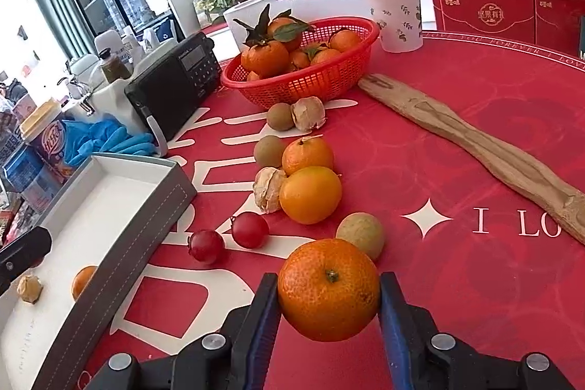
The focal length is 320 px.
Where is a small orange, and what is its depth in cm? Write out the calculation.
Location: (306, 152)
Edges: (282, 158), (331, 150)
Size in pixels = √((331 − 282)² + (158 − 150)²) = 50 px
True size ≈ 3.3 cm
Depth = focal length × true size ÷ size in pixels = 320 × 3.3 ÷ 50 = 21.1 cm
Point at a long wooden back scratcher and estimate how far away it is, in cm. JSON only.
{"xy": [508, 164], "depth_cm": 17.6}
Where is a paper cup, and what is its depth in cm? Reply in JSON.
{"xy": [393, 0], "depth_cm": 29.2}
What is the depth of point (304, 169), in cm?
18.8
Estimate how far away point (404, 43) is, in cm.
33.3
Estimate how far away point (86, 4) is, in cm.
159.7
